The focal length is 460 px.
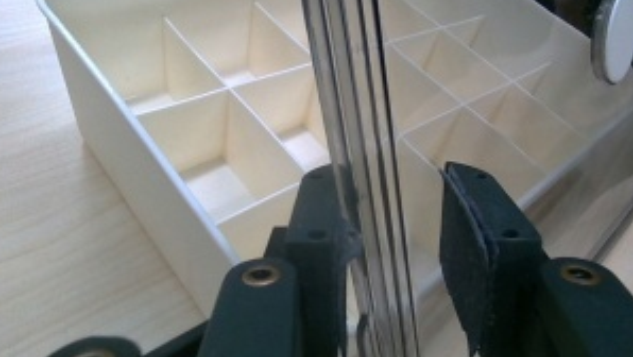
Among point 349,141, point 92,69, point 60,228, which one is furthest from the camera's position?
point 60,228

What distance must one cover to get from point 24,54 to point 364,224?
270mm

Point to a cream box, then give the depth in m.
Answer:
(143,56), 0.253 m

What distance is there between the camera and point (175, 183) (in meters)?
0.14

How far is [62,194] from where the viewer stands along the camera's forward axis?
0.727 ft

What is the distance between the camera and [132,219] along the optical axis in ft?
0.72

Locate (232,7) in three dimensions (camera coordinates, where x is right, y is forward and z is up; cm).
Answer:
(-4.8, 27.1, 10.0)

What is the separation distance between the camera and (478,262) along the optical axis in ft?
0.25

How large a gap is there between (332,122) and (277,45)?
0.681 feet

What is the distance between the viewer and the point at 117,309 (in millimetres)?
194

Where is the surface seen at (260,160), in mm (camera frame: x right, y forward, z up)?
(-26, 224, 9)

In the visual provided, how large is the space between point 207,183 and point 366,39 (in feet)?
0.58

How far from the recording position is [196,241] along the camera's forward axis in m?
0.15

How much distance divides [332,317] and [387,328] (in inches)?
0.80

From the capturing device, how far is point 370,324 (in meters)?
0.09

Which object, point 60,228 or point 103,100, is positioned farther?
point 60,228

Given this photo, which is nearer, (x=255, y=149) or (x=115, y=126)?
(x=115, y=126)

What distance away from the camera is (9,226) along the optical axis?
0.677 feet
